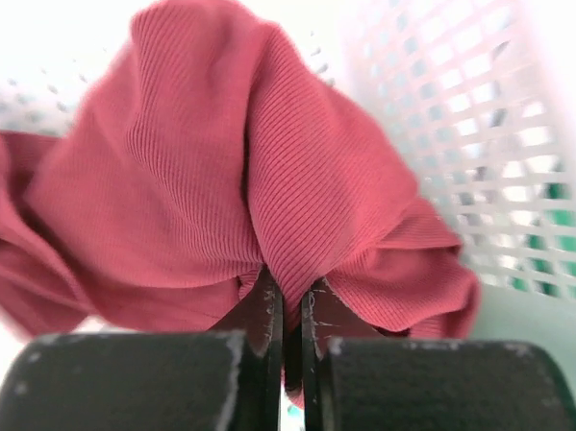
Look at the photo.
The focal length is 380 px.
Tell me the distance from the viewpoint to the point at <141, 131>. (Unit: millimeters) About 125 millimeters
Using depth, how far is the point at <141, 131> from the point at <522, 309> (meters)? About 0.172 meters
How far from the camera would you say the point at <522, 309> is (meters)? About 0.163 meters
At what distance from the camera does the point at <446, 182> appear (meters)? About 0.184 meters
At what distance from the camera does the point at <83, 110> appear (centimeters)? About 15.0 centimeters
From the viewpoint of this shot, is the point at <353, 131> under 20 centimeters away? Yes
